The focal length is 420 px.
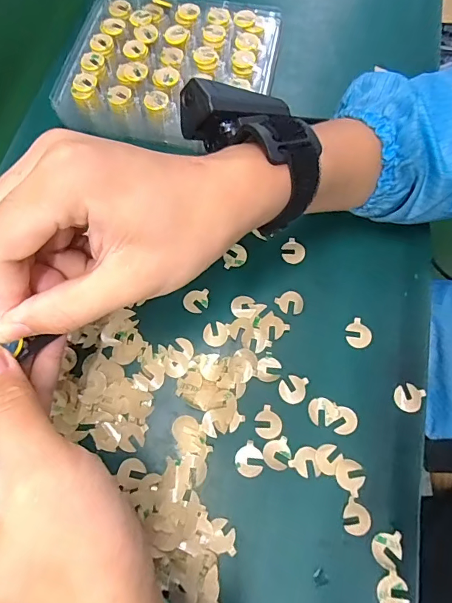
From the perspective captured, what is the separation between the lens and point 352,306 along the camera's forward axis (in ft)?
1.01

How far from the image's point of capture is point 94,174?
158mm

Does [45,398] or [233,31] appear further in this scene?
[233,31]

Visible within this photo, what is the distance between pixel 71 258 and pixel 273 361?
15.3 centimetres

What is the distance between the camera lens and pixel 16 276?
0.17 meters

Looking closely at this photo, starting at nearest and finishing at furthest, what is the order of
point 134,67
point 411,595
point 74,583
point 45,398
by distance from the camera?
point 74,583
point 45,398
point 411,595
point 134,67

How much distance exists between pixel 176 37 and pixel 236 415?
1.018 ft

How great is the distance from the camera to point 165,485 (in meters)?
0.27

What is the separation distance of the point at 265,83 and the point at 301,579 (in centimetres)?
34.9

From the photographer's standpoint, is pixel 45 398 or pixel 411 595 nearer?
pixel 45 398

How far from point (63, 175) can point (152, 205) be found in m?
0.04

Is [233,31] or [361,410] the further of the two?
[233,31]

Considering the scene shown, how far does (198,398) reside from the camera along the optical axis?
282mm

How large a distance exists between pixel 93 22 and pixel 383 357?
37.3 cm

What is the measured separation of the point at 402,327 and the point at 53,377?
231 mm

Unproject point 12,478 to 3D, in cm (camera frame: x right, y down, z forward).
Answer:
(-7.9, 6.5, 15.7)

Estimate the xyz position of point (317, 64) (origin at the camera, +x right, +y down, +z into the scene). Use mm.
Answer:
(87, -227, 385)

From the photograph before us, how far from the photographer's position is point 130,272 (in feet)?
0.61

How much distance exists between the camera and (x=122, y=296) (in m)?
0.19

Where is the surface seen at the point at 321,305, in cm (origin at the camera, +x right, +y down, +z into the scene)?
(6.9, 0.2, 30.8)

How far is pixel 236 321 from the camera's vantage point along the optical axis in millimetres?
302

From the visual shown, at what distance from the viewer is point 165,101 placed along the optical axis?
32.0 centimetres

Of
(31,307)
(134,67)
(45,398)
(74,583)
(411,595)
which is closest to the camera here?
(74,583)
